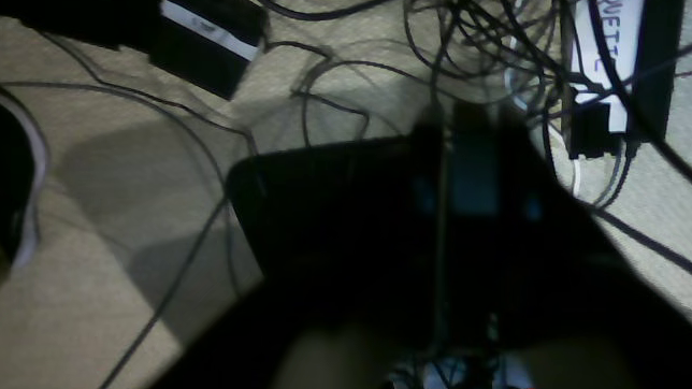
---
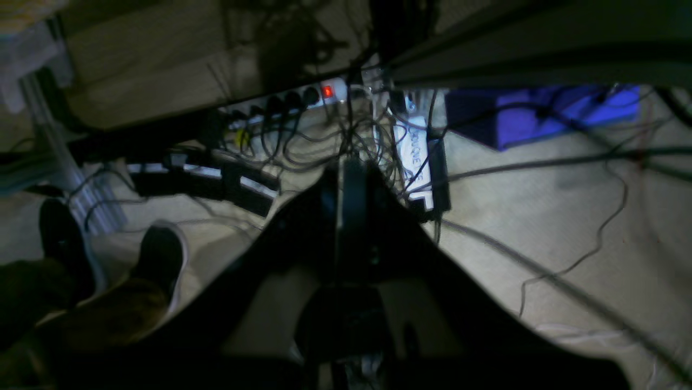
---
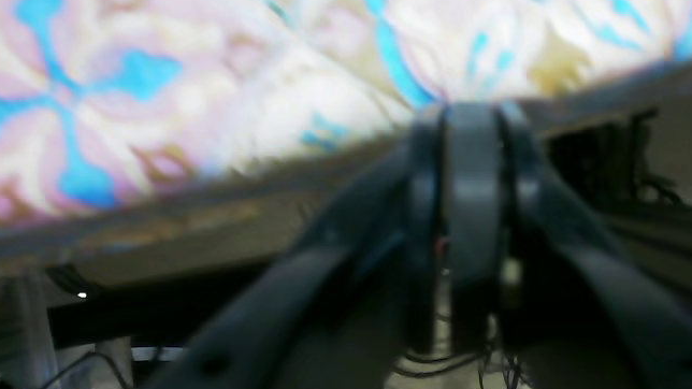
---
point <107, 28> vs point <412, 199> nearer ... Point <412, 199>.
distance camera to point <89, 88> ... 16.4 centimeters.
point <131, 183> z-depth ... 16.4 centimeters.
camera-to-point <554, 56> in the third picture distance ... 13.8 centimeters.
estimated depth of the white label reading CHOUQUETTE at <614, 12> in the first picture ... 53.3 centimeters.
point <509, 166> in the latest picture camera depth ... 9.3 centimeters.
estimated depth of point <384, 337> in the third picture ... 9.4 centimeters.
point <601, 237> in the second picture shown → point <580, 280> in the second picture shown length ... 12.4 centimeters.
